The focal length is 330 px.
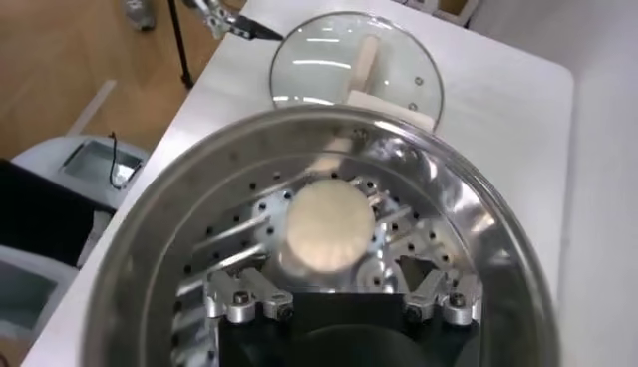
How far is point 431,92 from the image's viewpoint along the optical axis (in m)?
0.54

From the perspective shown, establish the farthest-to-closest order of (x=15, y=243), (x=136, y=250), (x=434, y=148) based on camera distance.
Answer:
(x=15, y=243) > (x=434, y=148) > (x=136, y=250)

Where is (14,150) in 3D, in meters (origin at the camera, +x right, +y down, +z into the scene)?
(-1.134, -0.128, 1.192)

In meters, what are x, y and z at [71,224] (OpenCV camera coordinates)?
(-0.626, 0.099, 0.805)

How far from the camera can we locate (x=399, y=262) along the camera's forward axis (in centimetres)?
29.5

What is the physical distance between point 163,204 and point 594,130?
61.6 cm

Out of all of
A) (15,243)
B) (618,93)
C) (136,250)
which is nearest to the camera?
(136,250)

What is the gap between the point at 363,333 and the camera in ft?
0.42

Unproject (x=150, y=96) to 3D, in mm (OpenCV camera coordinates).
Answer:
(-699, -358, 1312)

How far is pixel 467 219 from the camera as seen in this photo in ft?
0.91

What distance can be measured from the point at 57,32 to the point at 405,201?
172.9 centimetres

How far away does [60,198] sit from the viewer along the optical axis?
0.77 metres

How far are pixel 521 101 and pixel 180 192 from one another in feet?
1.87

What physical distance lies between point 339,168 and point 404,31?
0.38 m

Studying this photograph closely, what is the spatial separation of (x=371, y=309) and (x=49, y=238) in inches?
36.31

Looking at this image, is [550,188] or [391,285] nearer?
[391,285]

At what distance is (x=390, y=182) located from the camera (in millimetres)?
318

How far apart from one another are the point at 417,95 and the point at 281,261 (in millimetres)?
378

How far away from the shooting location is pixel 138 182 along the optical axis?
447 millimetres

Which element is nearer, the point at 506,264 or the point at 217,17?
the point at 506,264

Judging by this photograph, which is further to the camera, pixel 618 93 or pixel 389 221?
pixel 618 93

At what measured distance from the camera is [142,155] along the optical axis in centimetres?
101.5

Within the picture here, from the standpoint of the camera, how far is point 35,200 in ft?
2.37
